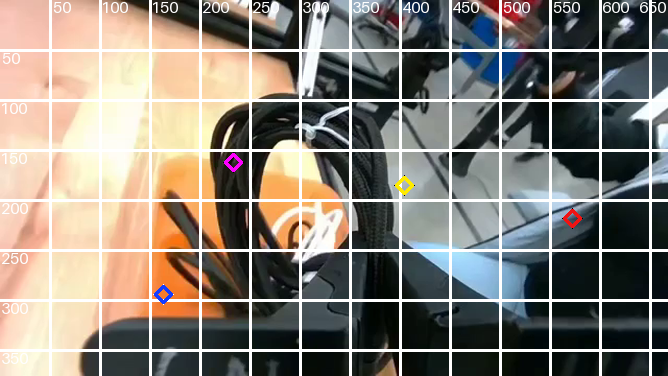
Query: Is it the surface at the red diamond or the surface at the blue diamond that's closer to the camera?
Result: the surface at the blue diamond
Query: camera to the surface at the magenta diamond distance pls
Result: 4.7 inches
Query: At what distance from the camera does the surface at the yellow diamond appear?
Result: 84.3 inches
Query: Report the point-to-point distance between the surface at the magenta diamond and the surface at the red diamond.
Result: 29.7 inches
